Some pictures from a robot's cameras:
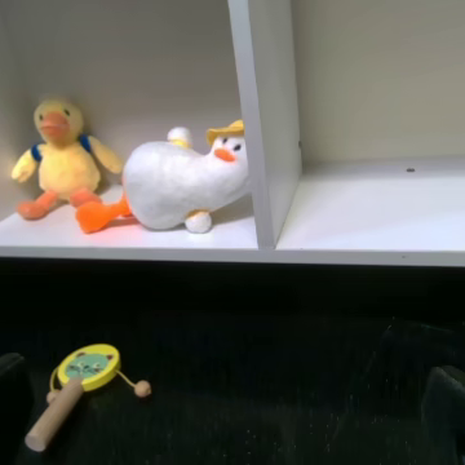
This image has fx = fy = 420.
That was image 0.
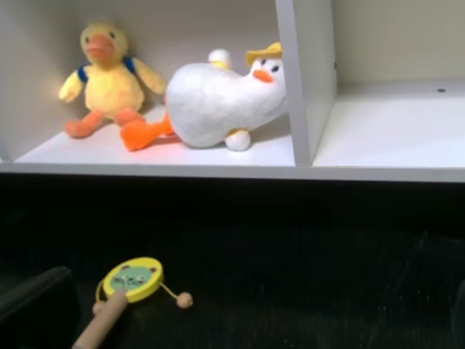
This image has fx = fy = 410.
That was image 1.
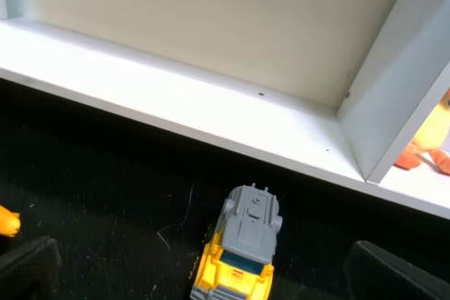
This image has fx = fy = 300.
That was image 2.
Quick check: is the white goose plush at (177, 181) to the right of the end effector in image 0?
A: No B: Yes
A: No
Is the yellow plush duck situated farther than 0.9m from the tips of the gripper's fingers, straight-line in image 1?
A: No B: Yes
A: No
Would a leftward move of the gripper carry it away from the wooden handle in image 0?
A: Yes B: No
B: No
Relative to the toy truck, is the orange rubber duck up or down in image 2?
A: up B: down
A: up
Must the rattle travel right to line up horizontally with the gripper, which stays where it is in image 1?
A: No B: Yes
B: Yes
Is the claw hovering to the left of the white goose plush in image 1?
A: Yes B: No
B: No
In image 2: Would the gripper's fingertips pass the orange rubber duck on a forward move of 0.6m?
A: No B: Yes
B: Yes
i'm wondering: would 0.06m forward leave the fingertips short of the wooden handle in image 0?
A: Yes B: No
A: Yes
